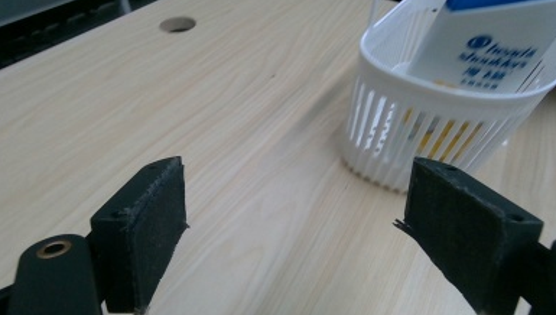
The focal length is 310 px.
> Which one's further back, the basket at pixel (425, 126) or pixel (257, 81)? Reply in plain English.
Checking the basket at pixel (425, 126) against pixel (257, 81), the farther from the camera turns out to be pixel (257, 81).
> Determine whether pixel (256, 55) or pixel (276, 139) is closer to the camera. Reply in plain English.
Of the two, pixel (256, 55) and pixel (276, 139), the one nearest the camera is pixel (276, 139).
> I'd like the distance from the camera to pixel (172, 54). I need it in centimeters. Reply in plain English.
Pixel (172, 54) sits 37.0 centimeters from the camera.
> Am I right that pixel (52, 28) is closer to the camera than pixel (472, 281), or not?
no
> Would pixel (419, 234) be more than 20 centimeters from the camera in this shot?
no
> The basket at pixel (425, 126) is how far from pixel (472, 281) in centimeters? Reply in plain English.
In the real scene, pixel (472, 281) and the basket at pixel (425, 126) are separated by 13.3 centimeters, point to point.
